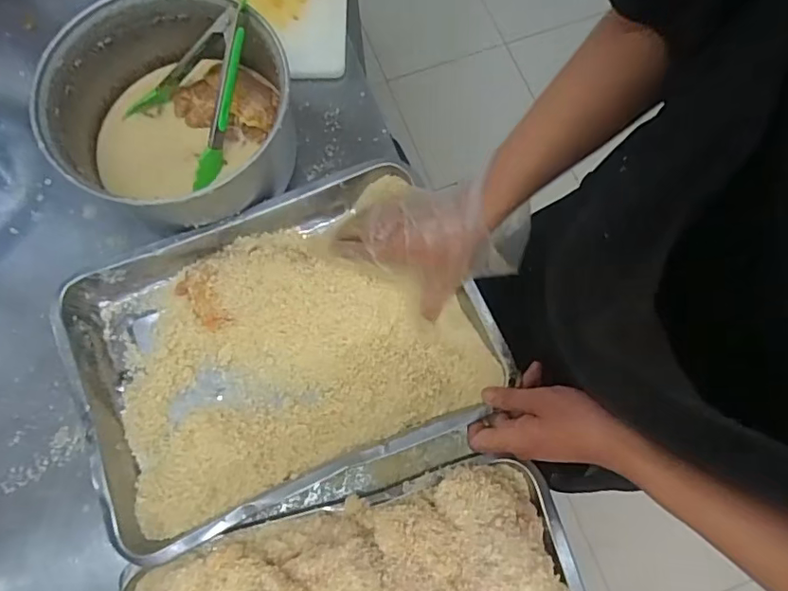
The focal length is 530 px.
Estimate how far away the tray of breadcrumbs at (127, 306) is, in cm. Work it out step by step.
Endpoints: (91, 473), (492, 314)
Real span: about 42.2 cm
Span in the image = sqrt((492 - 91)^2 + (473 - 314)^2) = 431 px
Distance from the camera = focal length * real span / span in the image = 530 * 42.2 / 431 = 51.9 cm
